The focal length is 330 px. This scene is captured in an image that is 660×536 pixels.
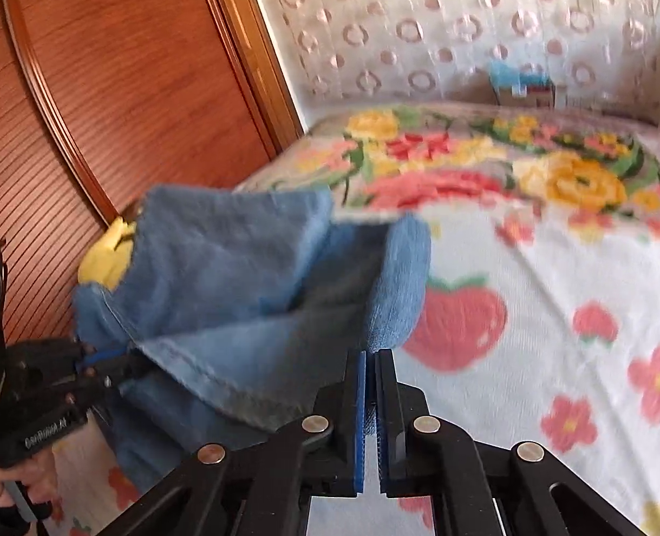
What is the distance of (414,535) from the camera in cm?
12.6

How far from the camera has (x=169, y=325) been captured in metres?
0.26

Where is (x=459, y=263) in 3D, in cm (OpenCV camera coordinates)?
(10.0, -0.4, 24.6)

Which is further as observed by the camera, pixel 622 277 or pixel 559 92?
pixel 559 92

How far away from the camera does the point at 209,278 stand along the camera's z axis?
27.3cm

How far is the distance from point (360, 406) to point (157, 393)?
16.0cm

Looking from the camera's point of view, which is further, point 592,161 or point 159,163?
point 159,163

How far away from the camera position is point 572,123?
0.84 m

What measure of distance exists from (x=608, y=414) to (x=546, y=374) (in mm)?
49

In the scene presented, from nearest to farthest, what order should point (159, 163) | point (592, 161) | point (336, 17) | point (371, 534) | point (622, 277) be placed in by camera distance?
point (371, 534)
point (622, 277)
point (592, 161)
point (159, 163)
point (336, 17)

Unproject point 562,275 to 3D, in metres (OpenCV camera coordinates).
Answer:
(0.171, 0.004, 0.203)

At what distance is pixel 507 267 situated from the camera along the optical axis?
226 millimetres

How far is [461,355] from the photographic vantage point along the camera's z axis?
188 mm

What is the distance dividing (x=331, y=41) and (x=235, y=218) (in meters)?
1.89

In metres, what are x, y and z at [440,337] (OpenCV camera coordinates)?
(0.070, 0.045, 0.203)

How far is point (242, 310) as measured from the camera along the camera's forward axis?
236 mm

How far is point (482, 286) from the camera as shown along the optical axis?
223 millimetres

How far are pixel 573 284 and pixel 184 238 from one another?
1.163ft

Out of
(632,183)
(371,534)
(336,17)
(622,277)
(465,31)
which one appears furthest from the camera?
(336,17)

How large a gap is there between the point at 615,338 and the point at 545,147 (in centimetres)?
87.1

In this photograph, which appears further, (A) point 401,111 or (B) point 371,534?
(A) point 401,111

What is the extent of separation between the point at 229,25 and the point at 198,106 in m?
0.35

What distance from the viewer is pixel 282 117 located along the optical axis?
2.05m
